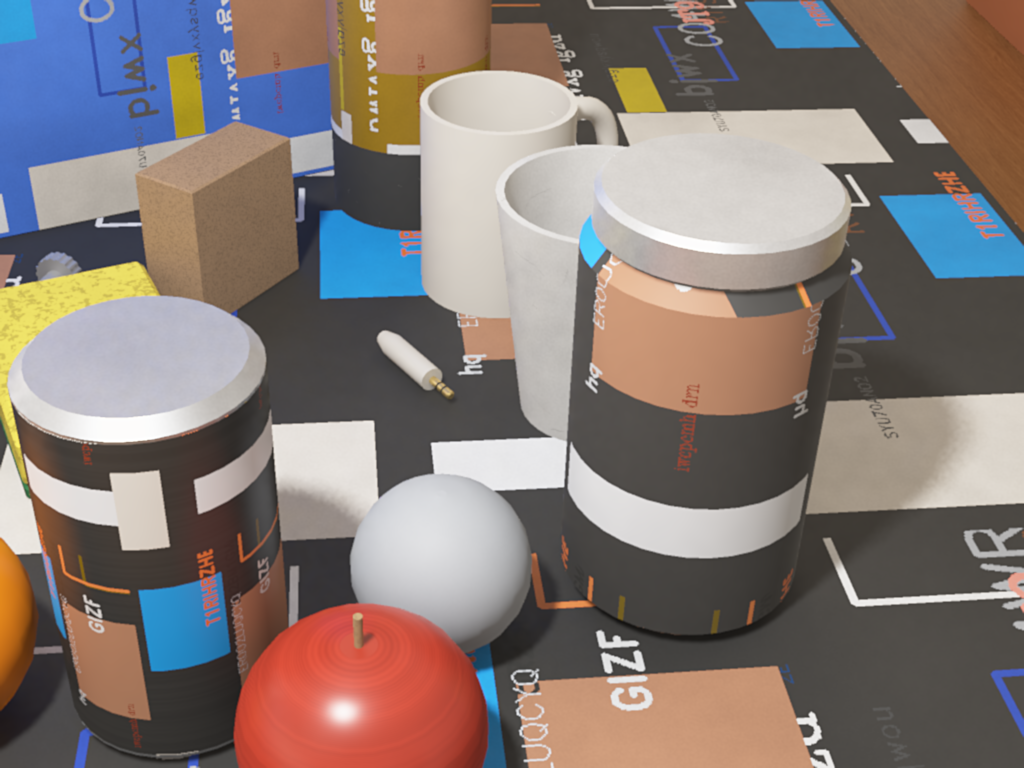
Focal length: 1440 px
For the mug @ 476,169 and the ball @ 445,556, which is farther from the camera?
The mug.
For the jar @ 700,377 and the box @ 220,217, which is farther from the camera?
The box.
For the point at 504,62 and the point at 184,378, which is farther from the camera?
The point at 504,62.
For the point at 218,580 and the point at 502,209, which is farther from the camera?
The point at 502,209.
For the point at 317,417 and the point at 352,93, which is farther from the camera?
The point at 352,93.
